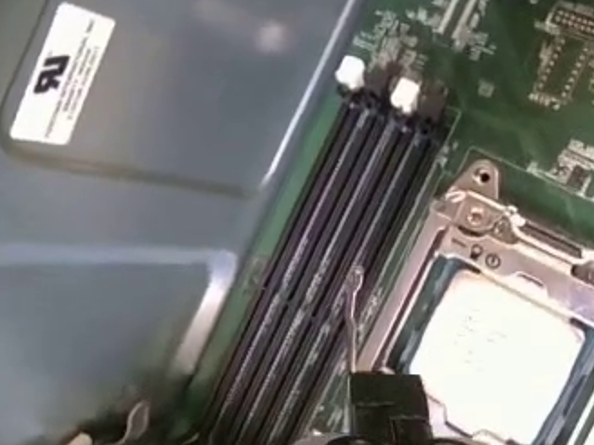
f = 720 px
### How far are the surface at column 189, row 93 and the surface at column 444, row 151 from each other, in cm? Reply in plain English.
The Euclidean distance from the surface at column 189, row 93 to the surface at column 444, row 151 measures 9 centimeters.

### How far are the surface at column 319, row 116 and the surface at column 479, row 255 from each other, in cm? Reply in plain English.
The Euclidean distance from the surface at column 319, row 116 to the surface at column 479, row 255 measures 7 centimeters.

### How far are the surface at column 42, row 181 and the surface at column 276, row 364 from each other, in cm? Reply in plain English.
The Euclidean distance from the surface at column 42, row 181 to the surface at column 276, row 364 measures 12 centimeters.

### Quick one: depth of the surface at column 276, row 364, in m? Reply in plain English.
In camera coordinates, the surface at column 276, row 364 has a depth of 0.25 meters.

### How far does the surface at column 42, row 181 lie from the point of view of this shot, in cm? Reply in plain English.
In this image, the depth of the surface at column 42, row 181 is roughly 16 centimeters.

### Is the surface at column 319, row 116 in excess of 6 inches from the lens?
yep

